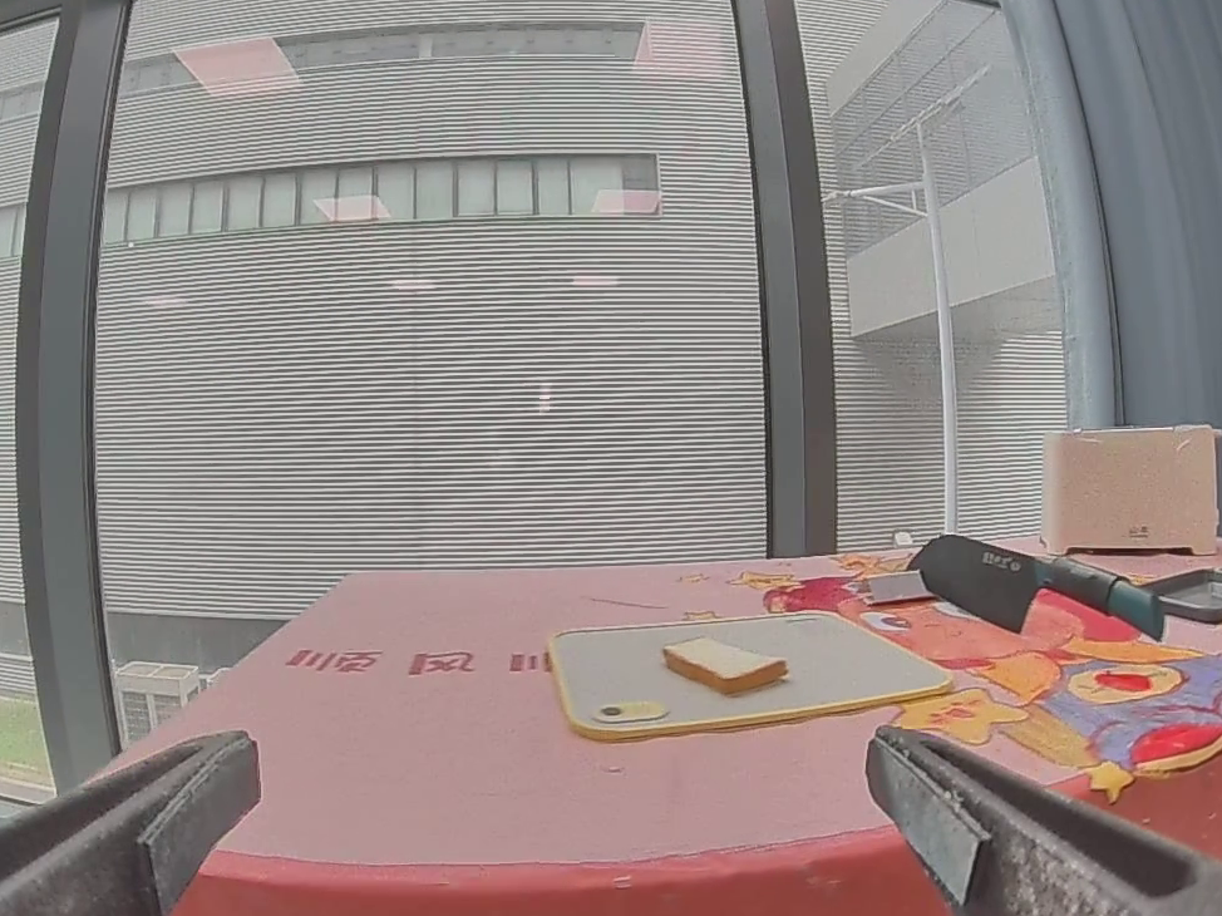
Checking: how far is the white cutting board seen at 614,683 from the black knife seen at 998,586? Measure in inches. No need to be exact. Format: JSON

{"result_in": 13}

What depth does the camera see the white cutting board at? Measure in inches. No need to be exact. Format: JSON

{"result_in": 16}

